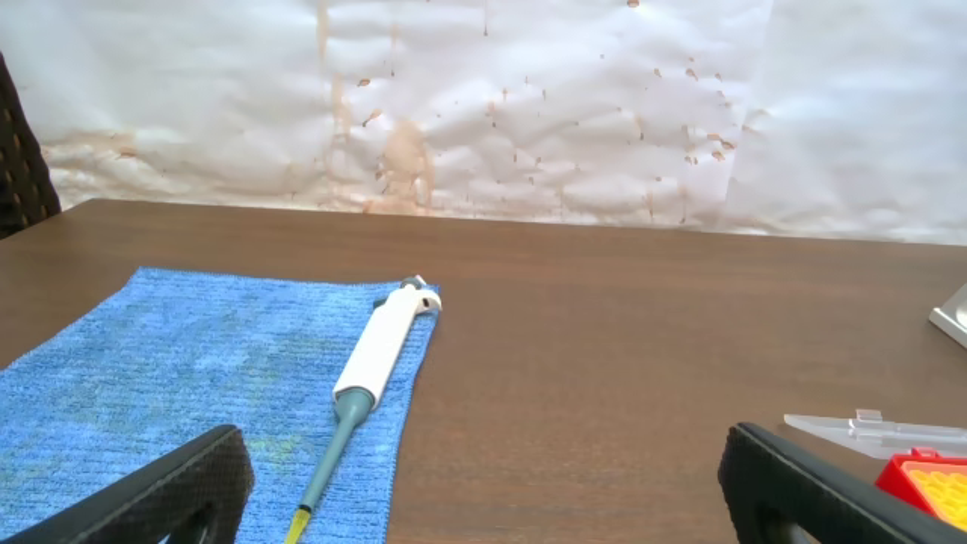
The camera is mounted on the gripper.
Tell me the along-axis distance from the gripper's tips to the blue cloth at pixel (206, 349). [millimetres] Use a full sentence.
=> Measured along the approach axis, the fingertips are short of the blue cloth at pixel (206, 349) by 229 mm.
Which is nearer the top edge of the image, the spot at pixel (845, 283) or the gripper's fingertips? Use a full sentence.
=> The spot at pixel (845, 283) is nearer the top of the image than the gripper's fingertips.
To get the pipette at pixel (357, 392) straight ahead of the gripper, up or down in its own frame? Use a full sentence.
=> To aim directly at the pipette at pixel (357, 392), the end effector must shift, in its own frame, down.
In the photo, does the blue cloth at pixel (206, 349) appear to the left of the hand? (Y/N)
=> Y
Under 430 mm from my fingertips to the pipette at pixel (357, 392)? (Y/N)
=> Y
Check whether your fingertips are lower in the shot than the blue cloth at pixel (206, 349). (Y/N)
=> Y.
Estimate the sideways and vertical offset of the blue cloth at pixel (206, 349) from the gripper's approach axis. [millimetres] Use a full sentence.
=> In gripper coordinates, pointing the fingers straight at the blue cloth at pixel (206, 349) calls for a shift of 224 mm left and 148 mm down.
